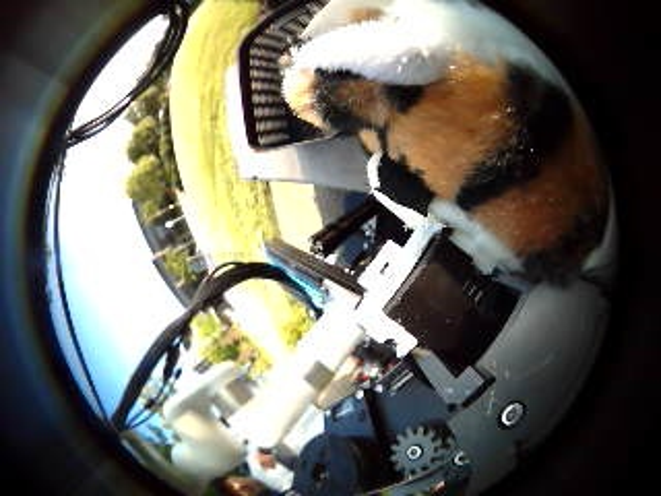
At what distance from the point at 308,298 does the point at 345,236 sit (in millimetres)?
196

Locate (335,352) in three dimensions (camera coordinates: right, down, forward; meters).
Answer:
(0.012, 0.199, 0.254)

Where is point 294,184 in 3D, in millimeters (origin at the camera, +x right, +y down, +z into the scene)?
(-303, -517, 1294)

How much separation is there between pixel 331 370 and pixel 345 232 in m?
0.32

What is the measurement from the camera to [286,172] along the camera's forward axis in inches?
20.22

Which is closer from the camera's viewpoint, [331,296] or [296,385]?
[296,385]

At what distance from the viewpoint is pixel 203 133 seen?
1.96m

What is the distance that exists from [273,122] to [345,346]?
1.849 feet

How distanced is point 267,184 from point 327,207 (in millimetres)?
810

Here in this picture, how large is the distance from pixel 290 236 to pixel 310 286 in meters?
1.43

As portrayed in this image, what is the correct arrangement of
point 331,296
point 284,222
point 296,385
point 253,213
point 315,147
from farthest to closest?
point 253,213 → point 284,222 → point 315,147 → point 331,296 → point 296,385

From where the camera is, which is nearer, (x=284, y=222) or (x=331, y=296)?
(x=331, y=296)

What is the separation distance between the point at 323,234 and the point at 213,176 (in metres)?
3.23

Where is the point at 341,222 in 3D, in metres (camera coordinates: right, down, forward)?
(0.035, -0.061, 0.426)

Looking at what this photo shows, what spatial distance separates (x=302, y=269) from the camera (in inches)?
14.59

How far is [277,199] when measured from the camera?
1535 mm

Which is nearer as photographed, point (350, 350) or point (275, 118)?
point (350, 350)

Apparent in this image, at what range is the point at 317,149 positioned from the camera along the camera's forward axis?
39.5 cm

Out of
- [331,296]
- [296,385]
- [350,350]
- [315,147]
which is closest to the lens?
[296,385]

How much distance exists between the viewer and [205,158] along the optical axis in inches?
90.38

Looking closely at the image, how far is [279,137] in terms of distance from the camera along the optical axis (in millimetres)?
374

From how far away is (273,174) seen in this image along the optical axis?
1.832 feet

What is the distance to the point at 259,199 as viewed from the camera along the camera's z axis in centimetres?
172.6
